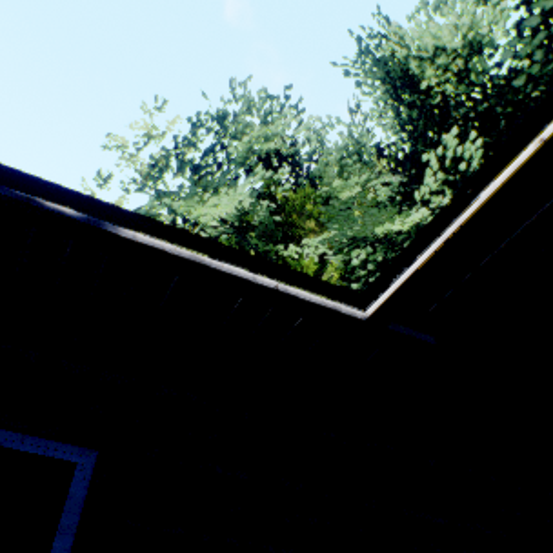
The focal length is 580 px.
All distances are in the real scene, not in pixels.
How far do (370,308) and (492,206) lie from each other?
3.87 feet

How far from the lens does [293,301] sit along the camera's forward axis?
394cm

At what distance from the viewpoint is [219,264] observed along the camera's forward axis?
148 inches

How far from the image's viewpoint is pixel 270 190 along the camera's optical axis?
17.9 metres

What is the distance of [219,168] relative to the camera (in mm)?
22717

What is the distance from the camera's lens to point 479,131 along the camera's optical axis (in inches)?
515

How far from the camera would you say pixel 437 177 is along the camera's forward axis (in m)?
11.5

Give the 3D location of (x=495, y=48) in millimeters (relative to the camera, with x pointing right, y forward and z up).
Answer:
(4979, 12728, 5204)

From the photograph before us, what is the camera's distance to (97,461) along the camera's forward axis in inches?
156

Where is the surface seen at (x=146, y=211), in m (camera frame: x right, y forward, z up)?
(-4.03, 18.55, 2.13)

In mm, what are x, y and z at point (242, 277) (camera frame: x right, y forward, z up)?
(-204, 3791, 12)

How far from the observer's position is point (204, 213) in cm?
1870

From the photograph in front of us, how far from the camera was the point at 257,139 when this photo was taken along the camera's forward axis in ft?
70.7
